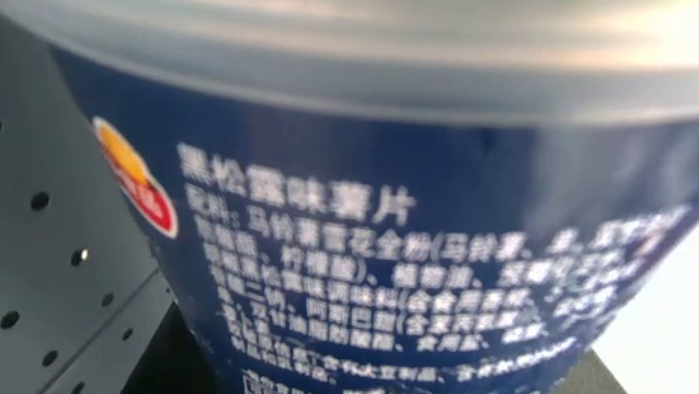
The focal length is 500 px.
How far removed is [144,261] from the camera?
0.169 m

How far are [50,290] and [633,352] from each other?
0.864ft

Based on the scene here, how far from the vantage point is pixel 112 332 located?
0.545ft

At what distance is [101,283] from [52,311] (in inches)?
0.72

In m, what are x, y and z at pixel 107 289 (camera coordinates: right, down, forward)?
(-0.079, 0.030, 0.156)

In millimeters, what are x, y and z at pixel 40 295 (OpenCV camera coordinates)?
(-87, 28, 132)

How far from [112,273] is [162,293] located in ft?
0.109

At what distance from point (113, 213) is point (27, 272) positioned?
30 mm

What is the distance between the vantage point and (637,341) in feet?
0.852

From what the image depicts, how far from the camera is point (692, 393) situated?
0.788 ft

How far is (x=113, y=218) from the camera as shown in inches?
5.87

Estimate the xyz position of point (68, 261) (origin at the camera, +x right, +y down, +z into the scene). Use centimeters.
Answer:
(-8.1, 1.9, 13.7)

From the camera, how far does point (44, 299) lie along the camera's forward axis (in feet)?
0.437

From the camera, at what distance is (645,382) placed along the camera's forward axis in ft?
0.797

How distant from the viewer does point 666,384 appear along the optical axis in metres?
0.243

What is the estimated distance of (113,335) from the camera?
0.168m
